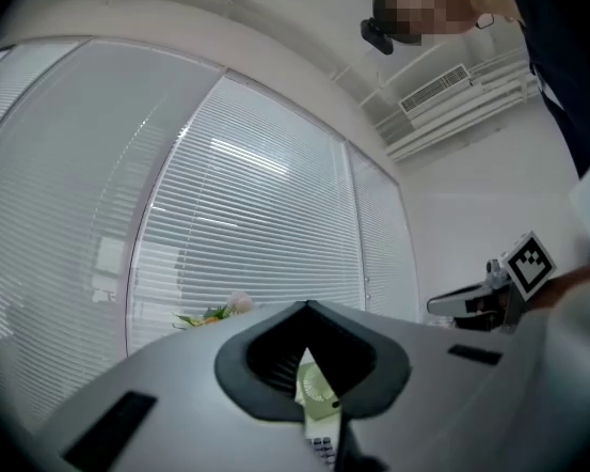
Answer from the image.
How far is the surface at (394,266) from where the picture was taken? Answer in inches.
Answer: 47.1 inches
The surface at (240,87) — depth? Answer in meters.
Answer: 0.727 meters
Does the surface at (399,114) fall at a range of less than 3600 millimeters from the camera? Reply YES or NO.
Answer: YES
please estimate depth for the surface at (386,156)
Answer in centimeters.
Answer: 176.7 centimeters
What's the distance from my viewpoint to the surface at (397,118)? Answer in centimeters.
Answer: 163.6 centimeters
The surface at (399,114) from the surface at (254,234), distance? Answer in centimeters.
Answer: 244.6 centimeters
